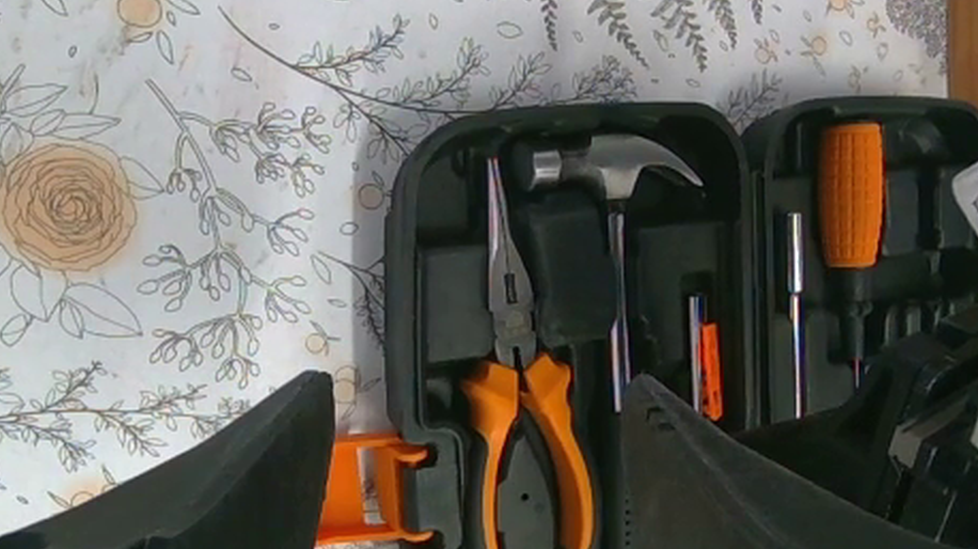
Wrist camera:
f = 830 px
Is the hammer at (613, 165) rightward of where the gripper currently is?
Yes.
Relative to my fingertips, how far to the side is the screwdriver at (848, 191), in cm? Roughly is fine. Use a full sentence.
The side offset from the fingertips to the screwdriver at (848, 191) works out to 16 cm right.
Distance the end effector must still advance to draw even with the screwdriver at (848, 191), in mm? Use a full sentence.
The approach-axis offset between the TCP and the screwdriver at (848, 191) is 173 mm.
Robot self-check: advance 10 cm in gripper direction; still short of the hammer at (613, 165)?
Yes.
